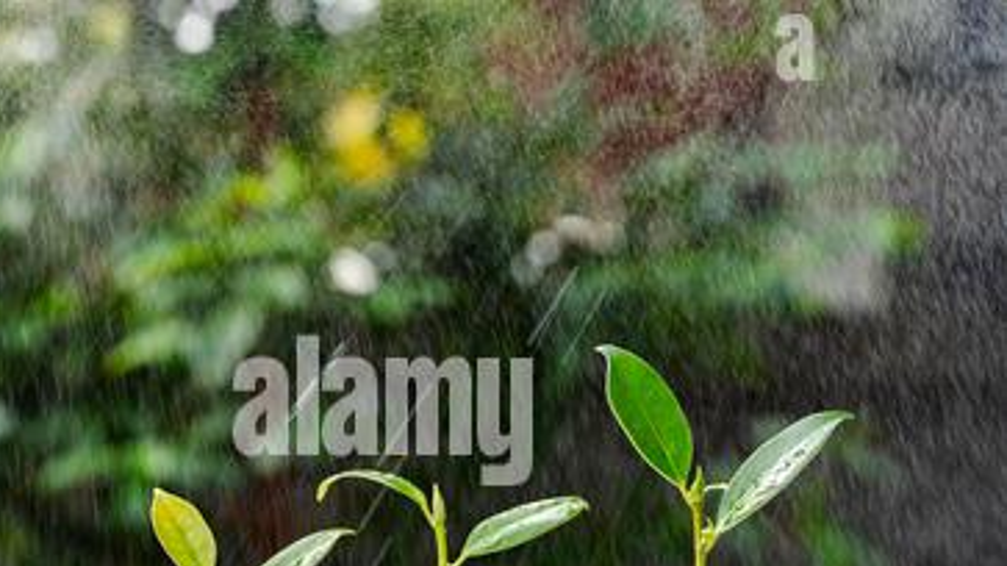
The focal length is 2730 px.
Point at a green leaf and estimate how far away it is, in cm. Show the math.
Pixel: (647, 414)
Opposite edges: (608, 345), (683, 489)
Size in pixels = sqrt((683 - 608)^2 + (489 - 345)^2) = 162 px
Real size ≈ 5.0 cm
Depth = focal length * real size / size in pixels = 2730 * 5.0 / 162 = 84.3 cm
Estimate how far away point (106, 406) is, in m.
1.164
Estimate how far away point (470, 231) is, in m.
1.166
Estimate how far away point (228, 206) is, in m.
1.166
